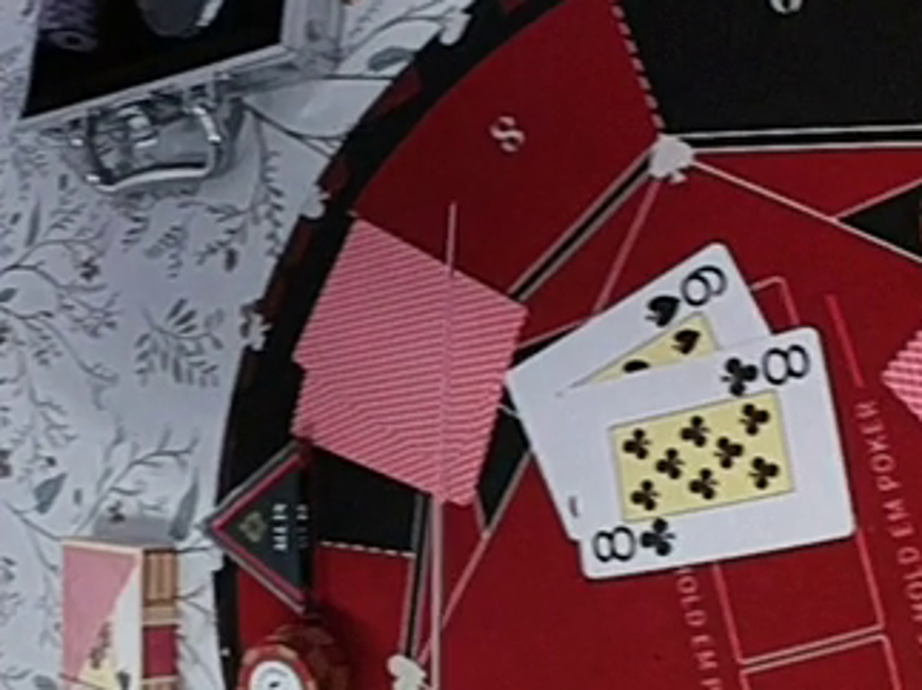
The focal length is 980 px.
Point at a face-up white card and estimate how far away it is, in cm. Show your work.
Location: (706, 460)
Opposite edges: (686, 367), (721, 558)
Size in pixels = sqrt((721 - 686)^2 + (558 - 367)^2) = 194 px
True size ≈ 6.0 cm
Depth = focal length * true size / size in pixels = 980 * 6.0 / 194 = 30.3 cm
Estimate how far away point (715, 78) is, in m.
0.307
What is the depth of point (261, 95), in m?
0.434
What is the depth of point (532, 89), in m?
0.348
